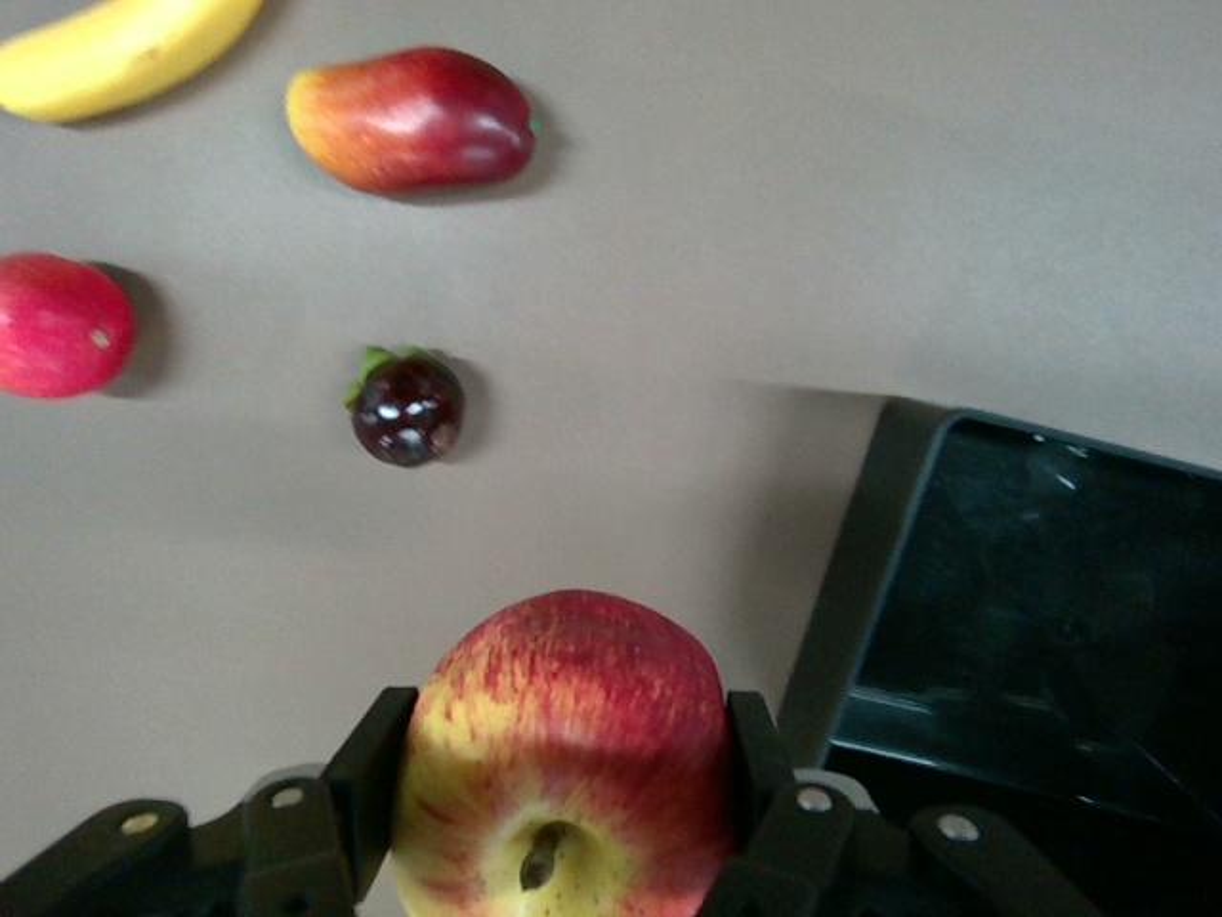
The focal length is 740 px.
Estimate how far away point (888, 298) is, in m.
0.401
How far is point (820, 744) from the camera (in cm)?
36.6
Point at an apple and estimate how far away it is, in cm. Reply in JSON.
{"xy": [564, 734], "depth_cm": 12.4}
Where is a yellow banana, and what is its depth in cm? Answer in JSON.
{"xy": [115, 54], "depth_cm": 35.7}
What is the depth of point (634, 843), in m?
0.123
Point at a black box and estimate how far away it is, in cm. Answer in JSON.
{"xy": [850, 612], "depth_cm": 37.2}
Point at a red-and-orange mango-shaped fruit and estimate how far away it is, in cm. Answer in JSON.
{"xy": [411, 119], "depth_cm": 33.7}
